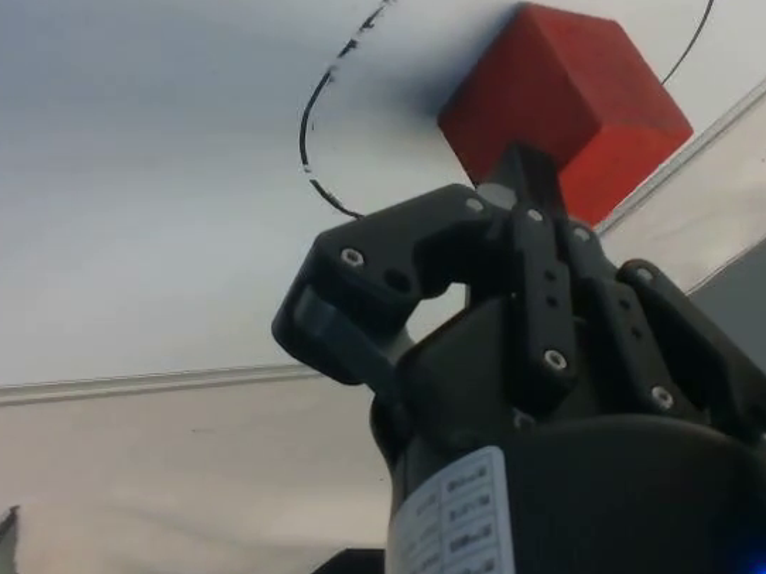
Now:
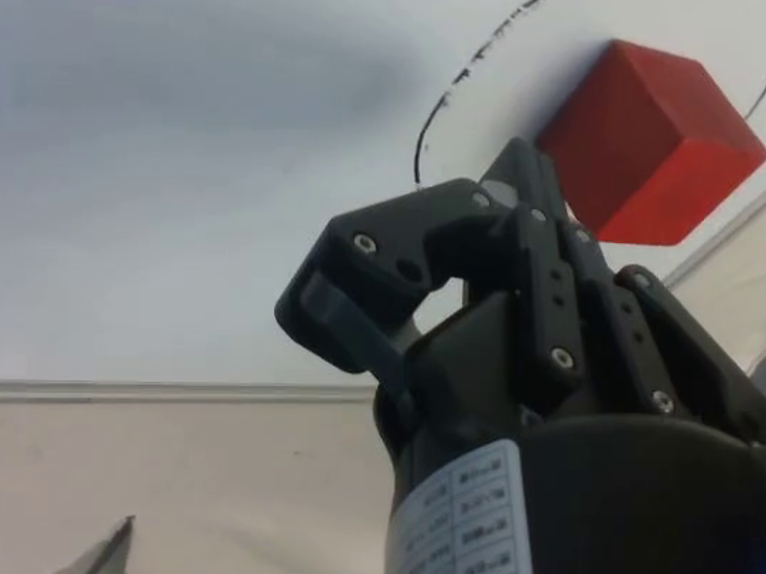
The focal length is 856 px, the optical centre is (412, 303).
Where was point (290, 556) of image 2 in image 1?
[201, 525]
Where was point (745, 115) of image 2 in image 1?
[665, 77]
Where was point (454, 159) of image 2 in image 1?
[347, 138]
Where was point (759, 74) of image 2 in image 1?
[682, 30]
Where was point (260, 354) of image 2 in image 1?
[142, 348]
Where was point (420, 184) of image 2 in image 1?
[309, 165]
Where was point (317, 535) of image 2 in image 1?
[229, 504]
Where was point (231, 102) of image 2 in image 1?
[65, 91]
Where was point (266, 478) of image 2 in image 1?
[165, 461]
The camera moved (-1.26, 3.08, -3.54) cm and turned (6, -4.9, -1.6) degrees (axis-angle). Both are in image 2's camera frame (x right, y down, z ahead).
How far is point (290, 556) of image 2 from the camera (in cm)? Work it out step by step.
In image 1: (201, 525)
Lens distortion: small
Without the rotation = (201, 525) rotated by (-6, 4.9, 1.6) degrees = (264, 614)
Shift in y = 614 - 556 = 58 px
Pixels from centre = 614 - 303 = 311 px
Depth = (focal length * move down - pixels from centre * move ahead) / shift = (856 * 3.08 - 311 * (-3.54)) / 58 = (2636.48 - (-1100.94)) / 58 = 3737.42 / 58 = 64.4 cm
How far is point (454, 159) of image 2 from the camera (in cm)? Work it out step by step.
In image 1: (347, 138)
Lens distortion: small
Without the rotation = (347, 138) rotated by (-6, 4.9, 1.6) degrees = (424, 229)
Shift in y = 229 - 159 = 70 px
Pixels from centre = 229 - 303 = -74 px
Depth = (focal length * move down - pixels from centre * move ahead) / shift = (856 * 3.08 - (-74) * (-3.54)) / 70 = (2636.48 - 261.96) / 70 = 2374.52 / 70 = 33.9 cm
